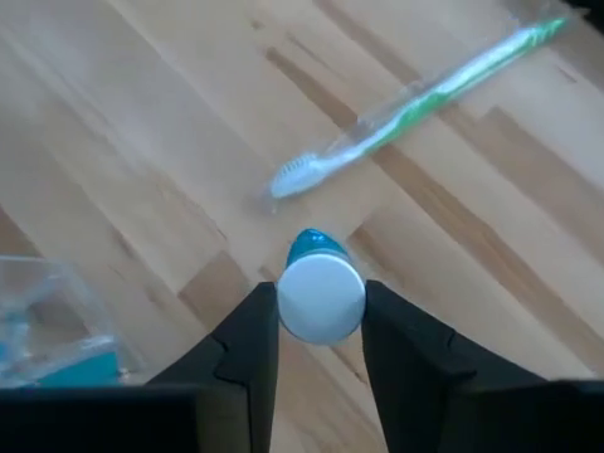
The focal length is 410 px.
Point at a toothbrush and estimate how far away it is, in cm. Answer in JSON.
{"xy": [303, 174], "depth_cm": 22.0}
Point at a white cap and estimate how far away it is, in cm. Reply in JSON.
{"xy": [320, 285], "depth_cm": 9.9}
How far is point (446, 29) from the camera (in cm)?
23.5
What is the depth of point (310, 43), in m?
0.242
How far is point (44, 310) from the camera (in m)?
0.239
